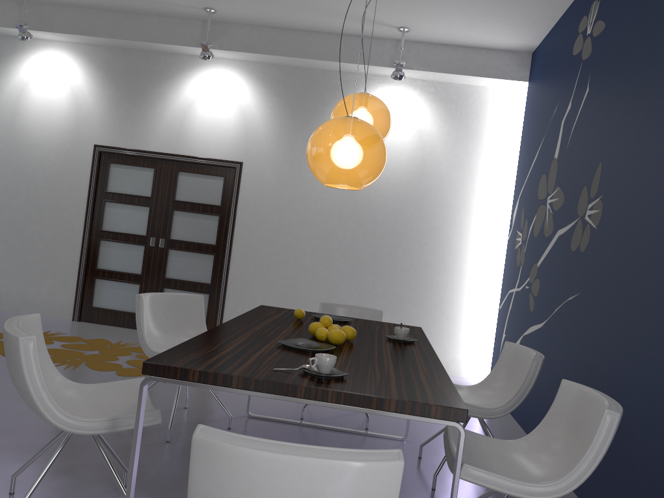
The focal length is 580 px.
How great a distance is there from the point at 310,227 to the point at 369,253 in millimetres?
719

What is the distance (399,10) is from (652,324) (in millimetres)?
3780

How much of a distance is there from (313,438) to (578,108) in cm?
302

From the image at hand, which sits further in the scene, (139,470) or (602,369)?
(602,369)

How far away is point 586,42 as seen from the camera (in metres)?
4.24

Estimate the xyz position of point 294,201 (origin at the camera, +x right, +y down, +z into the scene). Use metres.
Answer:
(-0.42, -0.54, 6.47)

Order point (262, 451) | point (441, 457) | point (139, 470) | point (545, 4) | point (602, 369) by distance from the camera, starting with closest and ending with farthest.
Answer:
point (262, 451)
point (139, 470)
point (602, 369)
point (441, 457)
point (545, 4)

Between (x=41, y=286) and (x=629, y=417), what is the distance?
6225mm

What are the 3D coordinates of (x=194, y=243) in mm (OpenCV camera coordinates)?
(-1576, -63, 6576)

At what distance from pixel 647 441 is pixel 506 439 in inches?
68.2

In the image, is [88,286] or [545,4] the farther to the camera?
[88,286]

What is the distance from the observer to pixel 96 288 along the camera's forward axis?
669 centimetres

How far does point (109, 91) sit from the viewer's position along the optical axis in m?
6.64

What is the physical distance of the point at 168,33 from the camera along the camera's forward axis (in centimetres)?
628

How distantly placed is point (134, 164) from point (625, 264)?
534 cm

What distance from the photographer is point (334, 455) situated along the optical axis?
1.30m

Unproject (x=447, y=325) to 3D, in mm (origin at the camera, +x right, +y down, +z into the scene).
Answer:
(1268, 847, 6335)

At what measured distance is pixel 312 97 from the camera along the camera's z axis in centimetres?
645

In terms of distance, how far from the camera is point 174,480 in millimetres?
2873

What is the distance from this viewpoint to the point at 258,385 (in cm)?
197

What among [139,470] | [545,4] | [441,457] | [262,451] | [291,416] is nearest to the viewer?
[262,451]

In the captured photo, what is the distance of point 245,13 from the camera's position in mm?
5889

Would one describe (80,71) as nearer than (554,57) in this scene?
No
